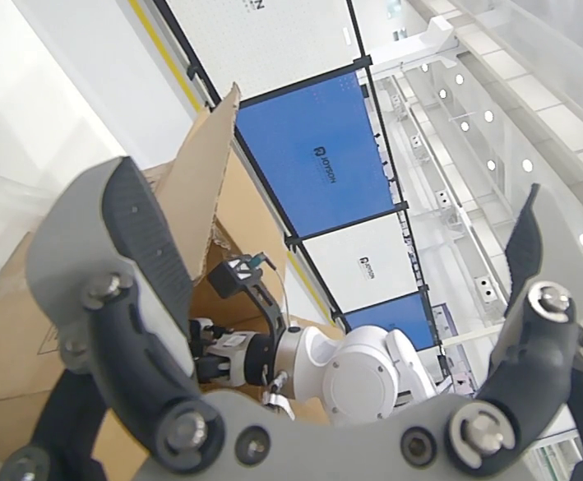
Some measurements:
Depth-wise, the point at (296, 168) or the point at (318, 44): which comes first?
Answer: point at (318, 44)
In this image, which is closer: the point at (308, 99) or the point at (321, 193)?
Answer: point at (308, 99)
distance from camera to the point at (57, 40) (metres)? Just the number.
Answer: 1.48
In three-dimensional space, how far apart are the point at (321, 193) and the point at (308, 99) (metres)? Just the number.
Answer: 0.92
Which is at less depth: the point at (485, 119) or the point at (141, 52)?
Answer: point at (141, 52)
What is the direct line distance between the point at (57, 40) and the point at (141, 52) (metres)? Just the number.
Answer: 0.60
